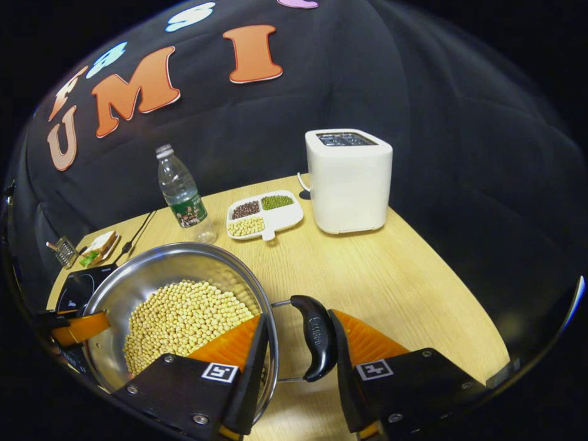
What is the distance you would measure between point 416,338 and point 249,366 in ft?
0.630

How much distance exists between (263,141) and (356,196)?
416mm

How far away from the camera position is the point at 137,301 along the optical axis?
0.192 meters

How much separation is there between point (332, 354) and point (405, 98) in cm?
79.4

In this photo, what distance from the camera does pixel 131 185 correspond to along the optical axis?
51.9 cm

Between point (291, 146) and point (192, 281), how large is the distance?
52.6 centimetres

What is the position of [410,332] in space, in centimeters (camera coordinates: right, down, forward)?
(13.1, 14.1, 16.2)

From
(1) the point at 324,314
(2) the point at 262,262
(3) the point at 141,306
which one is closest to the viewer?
(1) the point at 324,314

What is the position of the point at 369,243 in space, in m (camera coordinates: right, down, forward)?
(0.121, 0.041, 0.301)

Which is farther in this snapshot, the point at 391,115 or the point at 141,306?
the point at 391,115

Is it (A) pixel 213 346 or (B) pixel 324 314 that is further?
(B) pixel 324 314

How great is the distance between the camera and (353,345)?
0.083 m

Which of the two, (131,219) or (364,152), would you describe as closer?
(364,152)

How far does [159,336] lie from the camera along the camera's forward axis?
0.513ft

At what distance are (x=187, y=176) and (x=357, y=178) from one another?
0.884 ft

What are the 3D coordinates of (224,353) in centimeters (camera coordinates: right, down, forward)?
(-3.6, 7.7, 7.7)

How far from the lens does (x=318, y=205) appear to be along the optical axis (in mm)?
312

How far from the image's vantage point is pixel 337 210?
0.295 meters

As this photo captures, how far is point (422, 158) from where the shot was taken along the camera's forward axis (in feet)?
1.861

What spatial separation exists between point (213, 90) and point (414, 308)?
722mm

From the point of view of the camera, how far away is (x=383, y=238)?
0.306 meters

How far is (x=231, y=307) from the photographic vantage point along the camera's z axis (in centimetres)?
19.0

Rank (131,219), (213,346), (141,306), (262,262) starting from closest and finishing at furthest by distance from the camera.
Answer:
(213,346) < (141,306) < (262,262) < (131,219)
